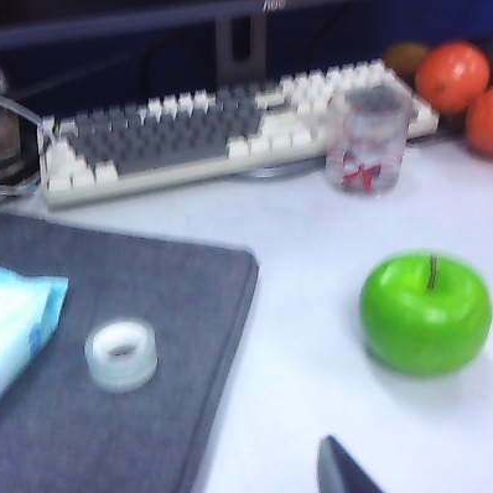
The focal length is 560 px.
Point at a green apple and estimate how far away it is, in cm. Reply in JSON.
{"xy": [425, 302], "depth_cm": 33.9}
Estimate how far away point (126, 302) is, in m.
0.417
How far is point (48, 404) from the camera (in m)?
0.345
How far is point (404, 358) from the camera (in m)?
0.353
